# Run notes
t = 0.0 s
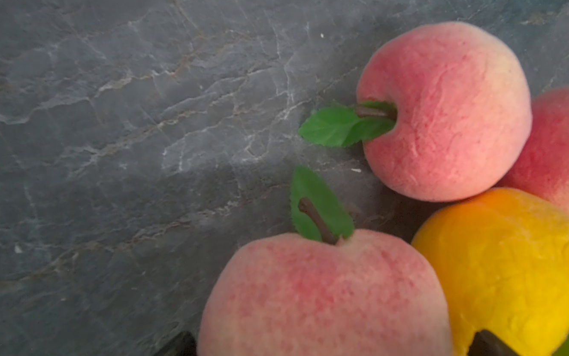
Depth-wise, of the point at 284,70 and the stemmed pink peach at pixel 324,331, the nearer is the stemmed pink peach at pixel 324,331.
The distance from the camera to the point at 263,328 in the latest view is 6.9 cm.
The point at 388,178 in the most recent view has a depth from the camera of 12.2 cm.
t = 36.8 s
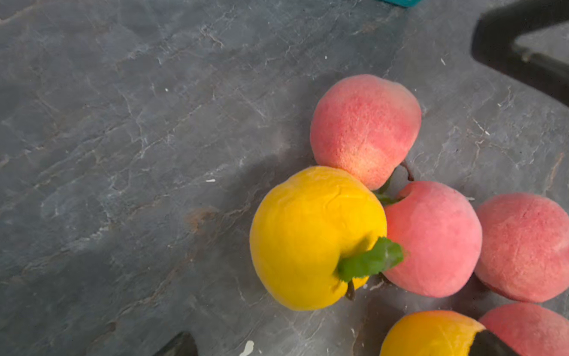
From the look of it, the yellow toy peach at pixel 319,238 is 14.2 cm from the camera.
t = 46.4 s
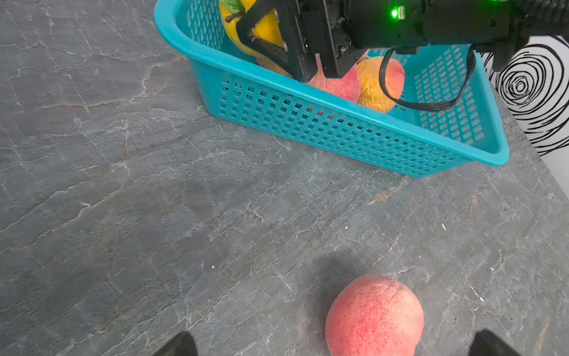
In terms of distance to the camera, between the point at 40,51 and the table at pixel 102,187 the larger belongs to the point at 40,51.
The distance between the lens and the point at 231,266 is 26.2 cm.
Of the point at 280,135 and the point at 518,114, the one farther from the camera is the point at 518,114.
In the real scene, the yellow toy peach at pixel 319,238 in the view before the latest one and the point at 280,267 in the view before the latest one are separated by 2.4 cm, point to point.
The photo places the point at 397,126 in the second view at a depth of 16.7 cm.
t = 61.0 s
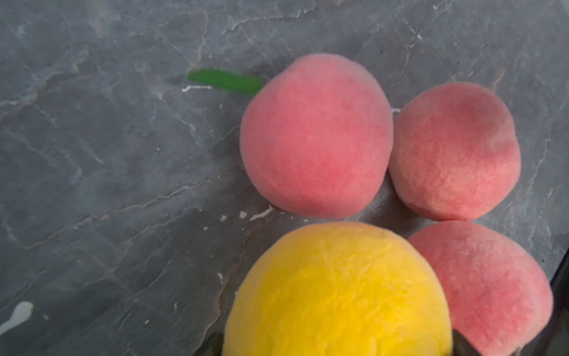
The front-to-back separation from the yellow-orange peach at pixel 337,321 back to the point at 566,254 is 16.5 cm.
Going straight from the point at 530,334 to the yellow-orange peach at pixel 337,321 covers 10.7 cm.
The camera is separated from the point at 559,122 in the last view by 28.3 cm.
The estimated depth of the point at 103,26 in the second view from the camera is 23.5 cm.
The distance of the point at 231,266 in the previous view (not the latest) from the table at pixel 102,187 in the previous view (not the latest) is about 12.1 cm.
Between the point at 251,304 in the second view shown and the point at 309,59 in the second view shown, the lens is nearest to the point at 251,304 in the second view shown.
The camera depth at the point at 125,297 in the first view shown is 12.1 cm.
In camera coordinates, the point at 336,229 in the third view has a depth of 30.4 cm.
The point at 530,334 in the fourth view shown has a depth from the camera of 10.8 cm.
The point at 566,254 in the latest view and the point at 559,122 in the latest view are 14.7 cm apart.
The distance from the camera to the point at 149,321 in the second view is 18.1 cm.
